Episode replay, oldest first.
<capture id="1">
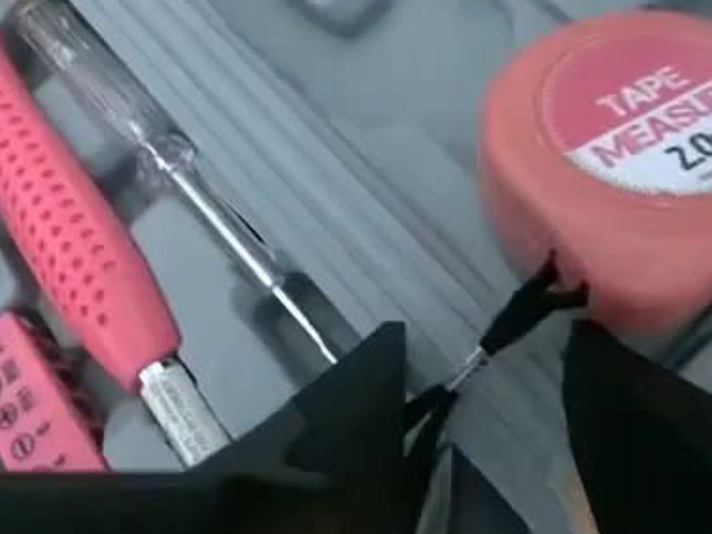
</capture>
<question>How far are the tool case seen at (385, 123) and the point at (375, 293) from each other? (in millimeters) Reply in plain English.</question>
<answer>Somewhere around 48 mm.</answer>
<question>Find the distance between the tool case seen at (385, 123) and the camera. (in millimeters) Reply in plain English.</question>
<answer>Somewhere near 146 mm.</answer>
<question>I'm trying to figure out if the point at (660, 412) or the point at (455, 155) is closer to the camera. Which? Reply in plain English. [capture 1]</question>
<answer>That's the point at (660, 412).</answer>
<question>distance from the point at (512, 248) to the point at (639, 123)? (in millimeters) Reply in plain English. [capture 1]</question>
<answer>approx 32 mm</answer>
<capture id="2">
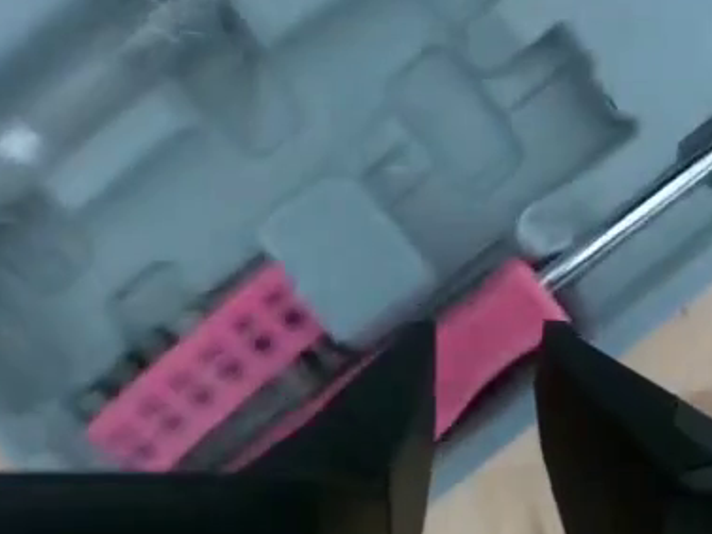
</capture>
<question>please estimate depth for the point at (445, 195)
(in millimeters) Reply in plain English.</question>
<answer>120 mm from the camera.</answer>
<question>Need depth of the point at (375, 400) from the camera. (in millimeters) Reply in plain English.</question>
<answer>About 74 mm from the camera.</answer>
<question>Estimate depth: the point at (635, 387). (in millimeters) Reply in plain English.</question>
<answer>Depth: 75 mm.</answer>
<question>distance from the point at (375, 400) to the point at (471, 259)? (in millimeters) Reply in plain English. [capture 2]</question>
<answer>It comes to 53 mm.</answer>
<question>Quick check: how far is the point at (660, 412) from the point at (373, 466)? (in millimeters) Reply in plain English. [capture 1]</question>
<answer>Around 34 mm, point to point.</answer>
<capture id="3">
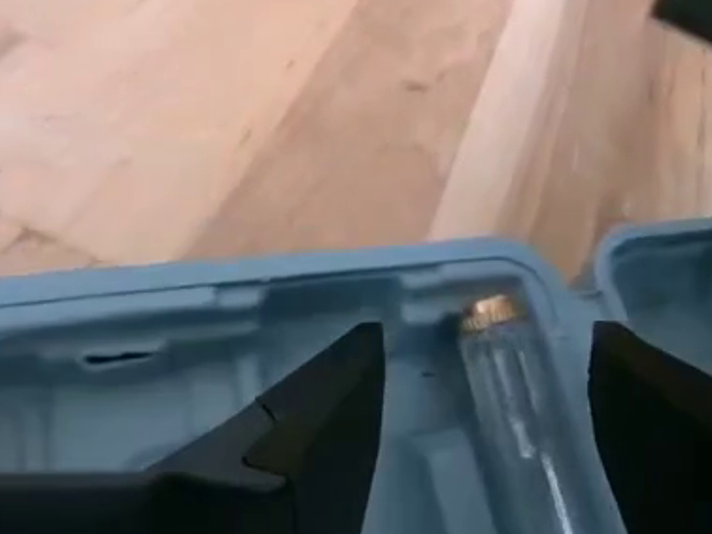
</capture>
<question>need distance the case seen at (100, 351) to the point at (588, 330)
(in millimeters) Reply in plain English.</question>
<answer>I get 92 mm.</answer>
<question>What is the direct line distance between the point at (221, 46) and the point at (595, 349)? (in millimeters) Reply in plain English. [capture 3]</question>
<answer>About 115 mm, straight-line.</answer>
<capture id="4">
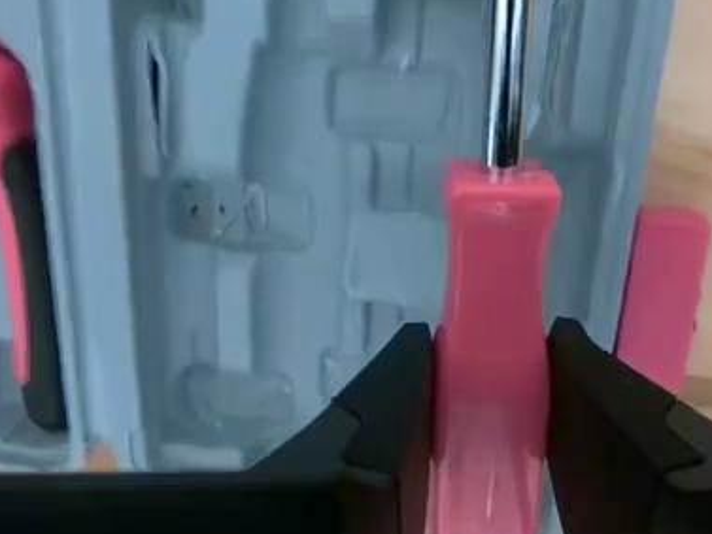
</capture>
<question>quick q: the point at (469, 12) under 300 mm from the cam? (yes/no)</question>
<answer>Yes</answer>
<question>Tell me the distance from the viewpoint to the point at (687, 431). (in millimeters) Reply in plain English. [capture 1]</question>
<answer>Close to 63 mm.</answer>
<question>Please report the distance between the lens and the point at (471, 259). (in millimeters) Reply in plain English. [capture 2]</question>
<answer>About 120 mm from the camera.</answer>
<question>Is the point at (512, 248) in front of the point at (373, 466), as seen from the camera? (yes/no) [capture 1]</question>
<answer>No</answer>
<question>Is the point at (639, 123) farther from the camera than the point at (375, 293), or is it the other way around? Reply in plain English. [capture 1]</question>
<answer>The point at (375, 293), it's more distant.</answer>
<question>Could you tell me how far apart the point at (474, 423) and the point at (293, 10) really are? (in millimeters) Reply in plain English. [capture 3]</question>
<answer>The distance is about 117 mm.</answer>
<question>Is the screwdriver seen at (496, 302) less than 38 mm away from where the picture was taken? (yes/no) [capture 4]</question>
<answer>No</answer>
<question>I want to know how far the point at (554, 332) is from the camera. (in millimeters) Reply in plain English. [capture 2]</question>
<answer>It's 98 mm away.</answer>
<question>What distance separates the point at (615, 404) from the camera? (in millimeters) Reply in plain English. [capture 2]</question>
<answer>It's 71 mm away.</answer>
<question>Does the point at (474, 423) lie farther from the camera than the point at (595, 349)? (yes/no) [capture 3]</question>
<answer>Yes</answer>
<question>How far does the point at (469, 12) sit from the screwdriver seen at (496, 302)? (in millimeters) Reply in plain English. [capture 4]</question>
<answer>Best guess: 71 mm.</answer>
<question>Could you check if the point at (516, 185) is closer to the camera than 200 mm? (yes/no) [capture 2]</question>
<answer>Yes</answer>
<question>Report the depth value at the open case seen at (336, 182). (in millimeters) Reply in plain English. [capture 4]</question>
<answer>I'd estimate 150 mm.</answer>
